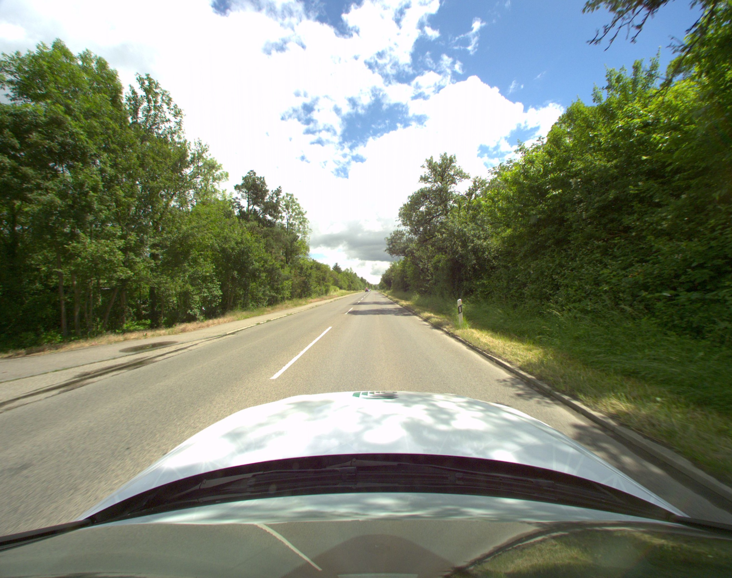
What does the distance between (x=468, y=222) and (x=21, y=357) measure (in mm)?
20546

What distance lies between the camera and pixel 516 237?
42.2 feet

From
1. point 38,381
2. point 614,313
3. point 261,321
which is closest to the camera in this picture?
point 38,381

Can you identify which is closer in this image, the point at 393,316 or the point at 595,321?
the point at 595,321

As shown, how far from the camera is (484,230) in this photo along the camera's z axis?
1630 centimetres

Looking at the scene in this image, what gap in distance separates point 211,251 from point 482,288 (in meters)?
17.9

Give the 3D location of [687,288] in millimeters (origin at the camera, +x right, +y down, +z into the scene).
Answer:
(6901, 14, 5974)

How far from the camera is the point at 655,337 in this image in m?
5.00

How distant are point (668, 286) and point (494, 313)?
5234 mm

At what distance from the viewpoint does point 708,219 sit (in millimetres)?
5958

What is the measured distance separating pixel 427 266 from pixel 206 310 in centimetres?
2073

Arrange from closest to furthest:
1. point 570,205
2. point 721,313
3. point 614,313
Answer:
point 721,313 < point 614,313 < point 570,205

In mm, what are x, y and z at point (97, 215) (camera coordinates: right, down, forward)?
(-10397, -2687, 10397)

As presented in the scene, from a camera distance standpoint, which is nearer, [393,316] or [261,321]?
[393,316]

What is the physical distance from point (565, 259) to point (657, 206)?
8.48ft

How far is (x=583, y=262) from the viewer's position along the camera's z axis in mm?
8455

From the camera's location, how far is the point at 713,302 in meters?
4.90

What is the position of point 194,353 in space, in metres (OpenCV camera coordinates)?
(-4.86, 1.80, 7.55)

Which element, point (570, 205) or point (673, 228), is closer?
point (673, 228)

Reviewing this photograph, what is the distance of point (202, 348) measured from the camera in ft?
27.7

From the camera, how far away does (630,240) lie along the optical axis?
792cm

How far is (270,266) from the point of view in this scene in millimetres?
23662

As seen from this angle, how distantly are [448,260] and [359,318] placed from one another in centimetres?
746
